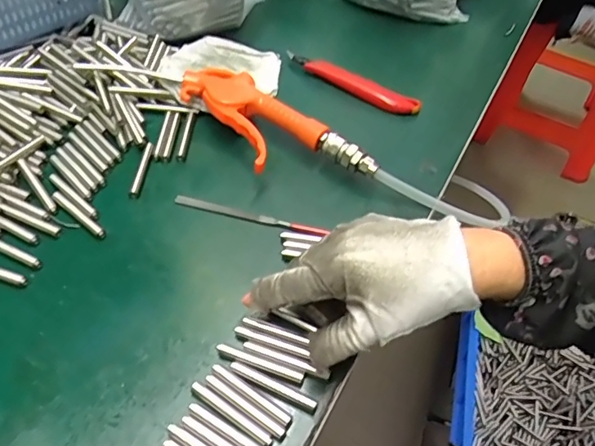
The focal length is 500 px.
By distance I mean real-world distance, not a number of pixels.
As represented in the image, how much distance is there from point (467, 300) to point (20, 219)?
323 millimetres

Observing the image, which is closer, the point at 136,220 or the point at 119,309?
the point at 119,309

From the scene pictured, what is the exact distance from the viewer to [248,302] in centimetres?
31.7

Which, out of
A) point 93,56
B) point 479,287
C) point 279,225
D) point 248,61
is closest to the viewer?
point 479,287

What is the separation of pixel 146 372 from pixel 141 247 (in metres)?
0.099

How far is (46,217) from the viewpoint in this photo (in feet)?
1.245

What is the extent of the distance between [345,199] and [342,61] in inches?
10.68

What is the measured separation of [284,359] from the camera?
1.031ft

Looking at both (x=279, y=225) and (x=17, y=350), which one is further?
(x=279, y=225)

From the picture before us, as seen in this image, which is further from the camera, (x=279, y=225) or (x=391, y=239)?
(x=279, y=225)

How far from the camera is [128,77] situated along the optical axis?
1.551 feet

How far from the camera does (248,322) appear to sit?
1.091 feet

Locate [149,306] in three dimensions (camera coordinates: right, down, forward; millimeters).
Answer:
(-101, 58, 341)

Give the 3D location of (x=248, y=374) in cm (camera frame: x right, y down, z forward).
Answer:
(-3.0, 9.5, 30.9)

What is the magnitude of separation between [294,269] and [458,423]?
0.738m

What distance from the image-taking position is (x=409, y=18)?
59.1cm

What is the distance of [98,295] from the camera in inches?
13.53

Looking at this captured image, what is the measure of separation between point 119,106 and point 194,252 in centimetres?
17.1

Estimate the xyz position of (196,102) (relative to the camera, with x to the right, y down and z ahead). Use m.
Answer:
(-0.093, -0.111, 0.460)

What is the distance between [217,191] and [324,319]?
15.6cm

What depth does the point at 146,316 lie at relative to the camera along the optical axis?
335mm

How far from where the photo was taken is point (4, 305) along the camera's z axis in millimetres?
335

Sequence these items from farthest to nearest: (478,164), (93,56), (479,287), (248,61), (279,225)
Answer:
(478,164) > (248,61) > (93,56) > (279,225) > (479,287)
